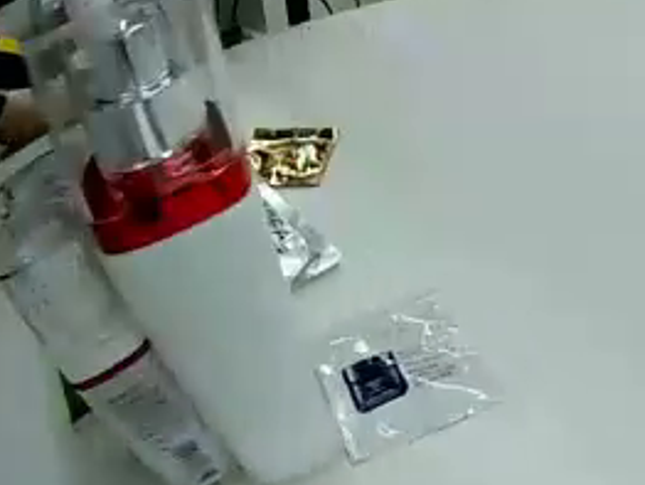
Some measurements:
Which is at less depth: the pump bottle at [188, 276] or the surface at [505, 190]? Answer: the pump bottle at [188, 276]
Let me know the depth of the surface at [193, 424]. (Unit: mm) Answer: 157 millimetres
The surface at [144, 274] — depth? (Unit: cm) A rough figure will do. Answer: 11 centimetres
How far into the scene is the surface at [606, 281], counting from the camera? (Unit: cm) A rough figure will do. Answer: 22 centimetres
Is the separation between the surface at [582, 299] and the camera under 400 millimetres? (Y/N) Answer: Y
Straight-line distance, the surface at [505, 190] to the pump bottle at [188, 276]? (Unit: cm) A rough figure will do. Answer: 22 centimetres
